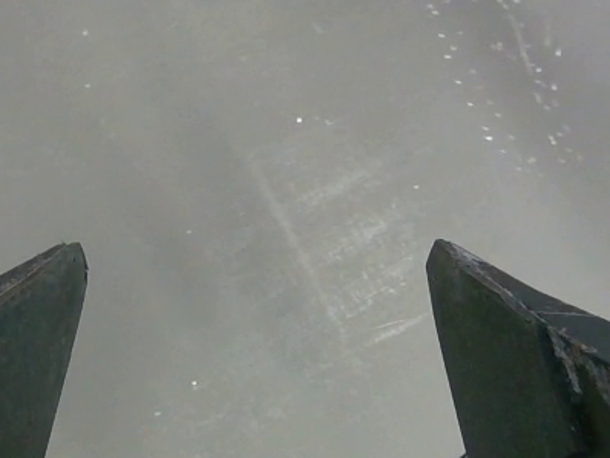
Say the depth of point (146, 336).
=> Around 28.1 centimetres
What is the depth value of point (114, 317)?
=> Around 27.7 centimetres
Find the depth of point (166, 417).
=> Around 28.0 centimetres
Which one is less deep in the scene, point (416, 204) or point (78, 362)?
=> Point (78, 362)
